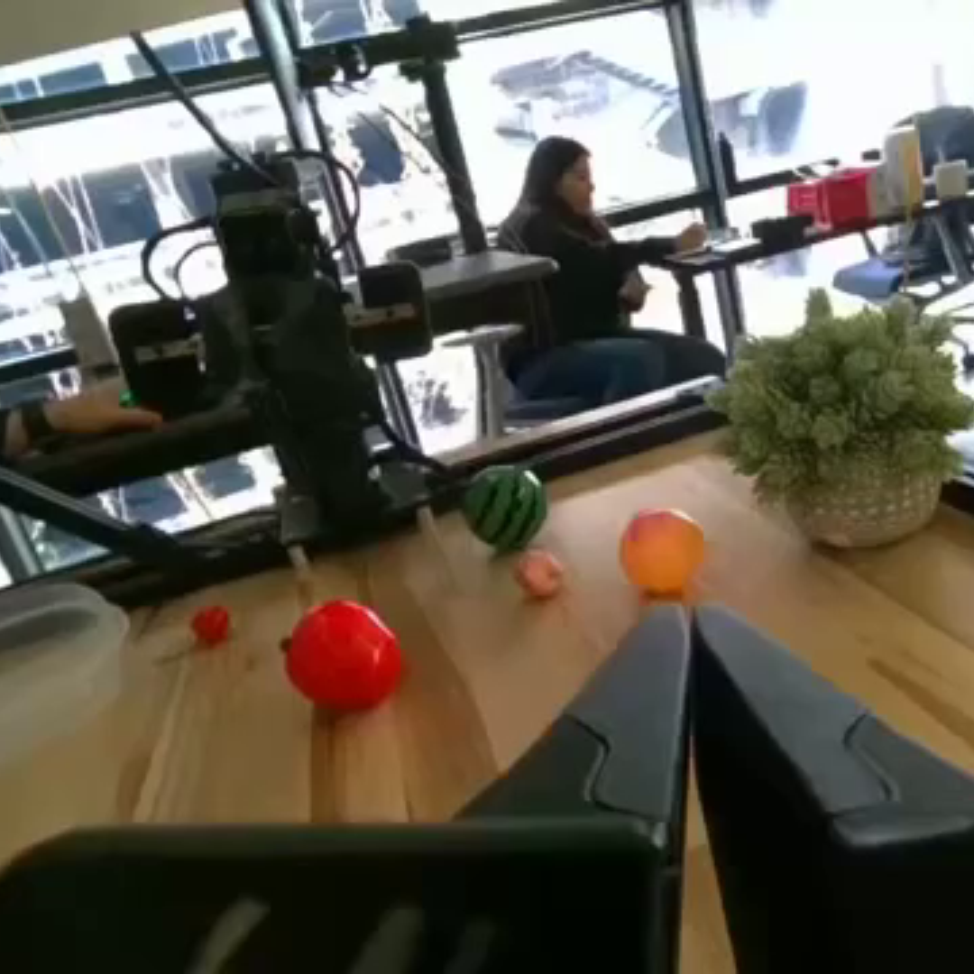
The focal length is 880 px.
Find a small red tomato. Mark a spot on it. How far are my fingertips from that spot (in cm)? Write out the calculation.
Where the fingertips would meet: at (697, 642), depth ≈ 10.9 cm
Small red tomato: at (344, 658), depth ≈ 46.0 cm
Ahead = object depth - fingertip depth = 46.0 - 10.9 = 35.1 cm
Right of the fingertips ≈ -15.0 cm
Down from the fingertips ≈ 6.8 cm
Distance = √(ahead² + right² + down²) = √(35.1² + (-15.0)² + 6.8²) = 38.8 cm
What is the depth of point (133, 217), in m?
3.213
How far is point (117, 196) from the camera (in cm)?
319.0
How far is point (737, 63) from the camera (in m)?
3.712
